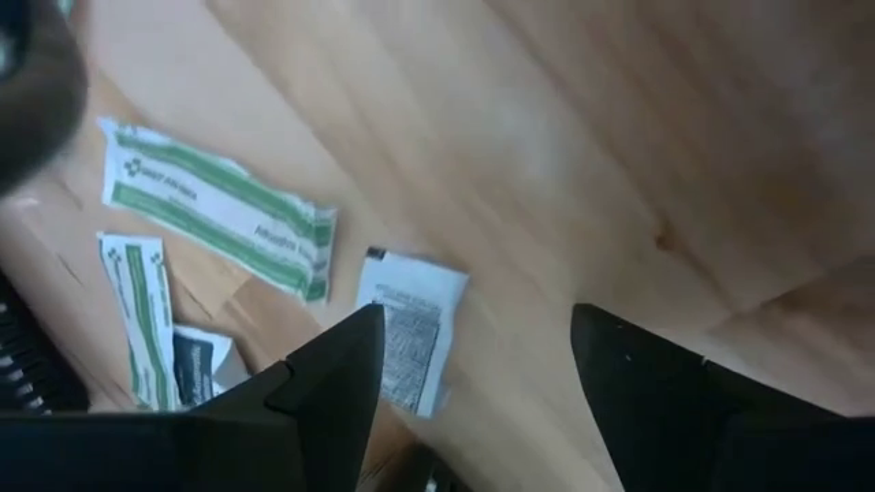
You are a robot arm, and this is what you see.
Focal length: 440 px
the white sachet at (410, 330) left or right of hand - Left
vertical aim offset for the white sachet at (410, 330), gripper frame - Down 0.6 centimeters
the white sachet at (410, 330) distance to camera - 11.9 centimeters
